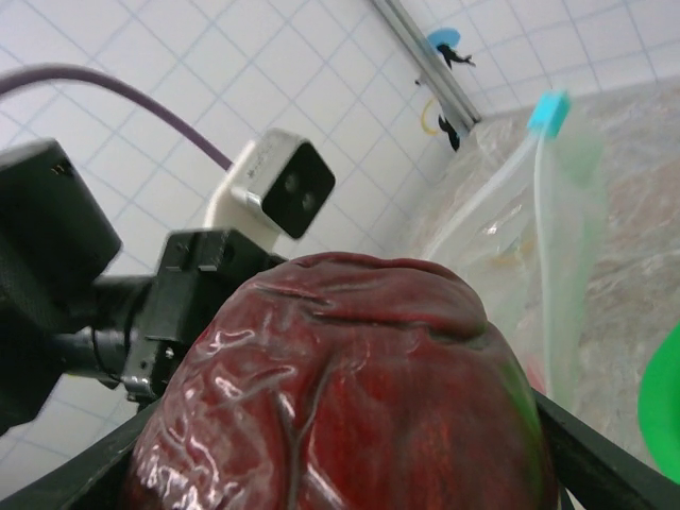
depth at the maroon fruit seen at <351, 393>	0.06 metres.
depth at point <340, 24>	0.71 metres.
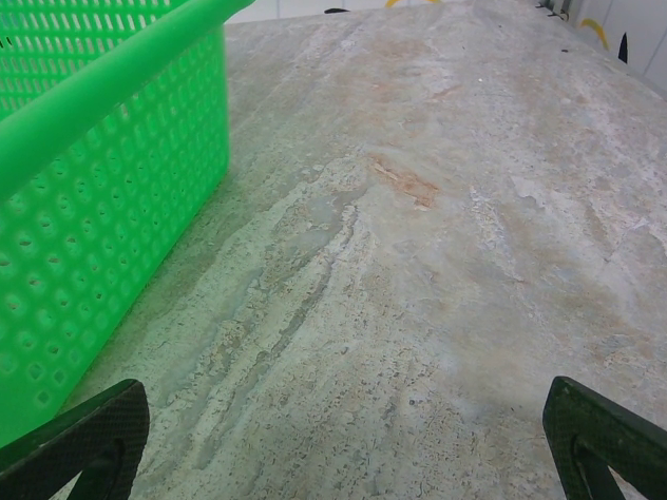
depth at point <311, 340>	0.16 metres.
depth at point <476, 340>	0.15 metres.
